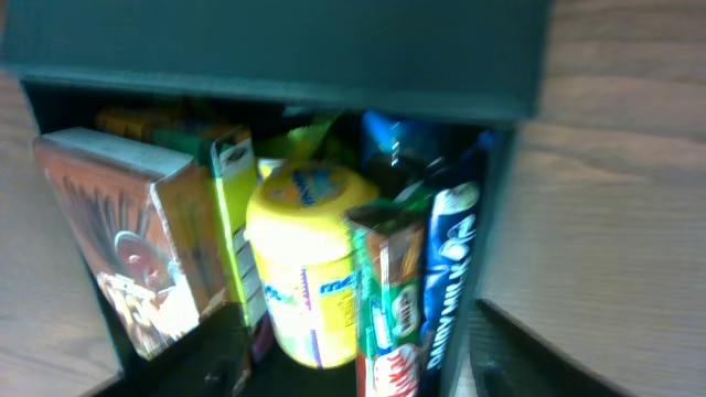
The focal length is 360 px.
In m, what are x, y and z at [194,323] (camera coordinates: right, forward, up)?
(-0.073, 0.168, -0.060)

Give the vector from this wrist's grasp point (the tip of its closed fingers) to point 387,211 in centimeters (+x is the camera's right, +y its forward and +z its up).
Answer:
(1.5, 4.3, 2.9)

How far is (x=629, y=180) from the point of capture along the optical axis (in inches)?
7.00

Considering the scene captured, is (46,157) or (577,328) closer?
(46,157)

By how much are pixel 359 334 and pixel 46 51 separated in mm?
168

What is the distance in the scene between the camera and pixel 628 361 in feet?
0.726

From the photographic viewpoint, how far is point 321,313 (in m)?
0.156

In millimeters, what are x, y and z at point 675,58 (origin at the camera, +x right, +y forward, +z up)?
(141, 153, 60)

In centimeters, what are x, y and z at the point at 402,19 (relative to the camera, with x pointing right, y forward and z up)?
(1.6, 11.0, 5.5)

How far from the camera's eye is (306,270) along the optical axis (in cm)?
14.5

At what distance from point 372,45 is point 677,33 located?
0.453 ft

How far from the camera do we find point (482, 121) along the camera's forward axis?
10.6 centimetres

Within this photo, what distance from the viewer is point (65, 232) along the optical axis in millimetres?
302

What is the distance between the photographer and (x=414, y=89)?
109mm

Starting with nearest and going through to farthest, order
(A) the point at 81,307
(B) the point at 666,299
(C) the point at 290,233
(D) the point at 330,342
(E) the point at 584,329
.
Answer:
1. (C) the point at 290,233
2. (D) the point at 330,342
3. (B) the point at 666,299
4. (E) the point at 584,329
5. (A) the point at 81,307

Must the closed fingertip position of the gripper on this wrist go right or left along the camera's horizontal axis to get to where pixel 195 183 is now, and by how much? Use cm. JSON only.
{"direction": "left", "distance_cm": 6.3}

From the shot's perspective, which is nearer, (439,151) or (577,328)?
(439,151)

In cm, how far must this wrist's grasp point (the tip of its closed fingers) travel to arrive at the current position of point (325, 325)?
7.0

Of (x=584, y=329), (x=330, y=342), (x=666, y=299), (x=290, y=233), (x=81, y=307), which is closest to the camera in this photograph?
(x=290, y=233)

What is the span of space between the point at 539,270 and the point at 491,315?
0.155 m

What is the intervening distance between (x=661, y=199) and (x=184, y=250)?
22.8 cm

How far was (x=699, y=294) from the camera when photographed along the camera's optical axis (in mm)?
193

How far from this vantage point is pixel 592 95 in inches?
6.55

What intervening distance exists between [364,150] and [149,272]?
10.9 centimetres

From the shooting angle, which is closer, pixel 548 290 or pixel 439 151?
pixel 439 151

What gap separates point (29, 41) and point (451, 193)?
174 mm

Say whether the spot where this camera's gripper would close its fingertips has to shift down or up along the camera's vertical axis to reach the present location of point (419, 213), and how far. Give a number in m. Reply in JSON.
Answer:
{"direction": "up", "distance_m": 0.028}
